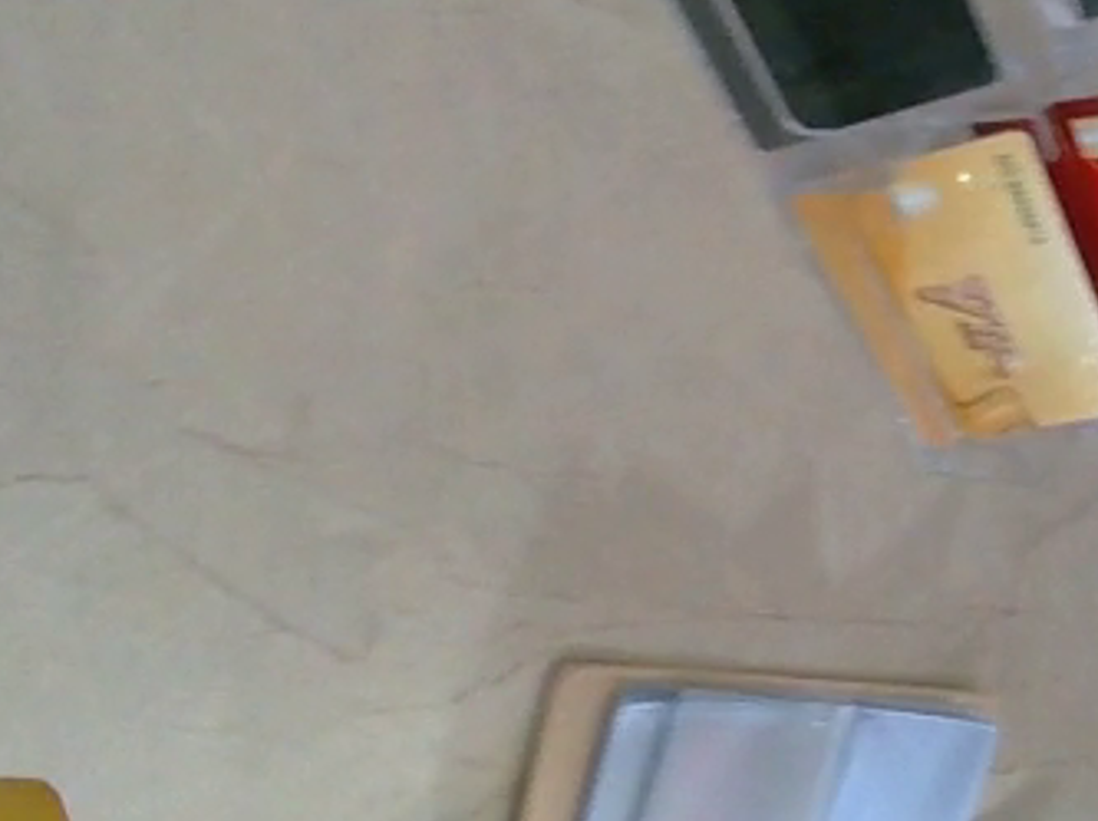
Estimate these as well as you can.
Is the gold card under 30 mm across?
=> No
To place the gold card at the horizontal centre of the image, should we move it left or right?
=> Left
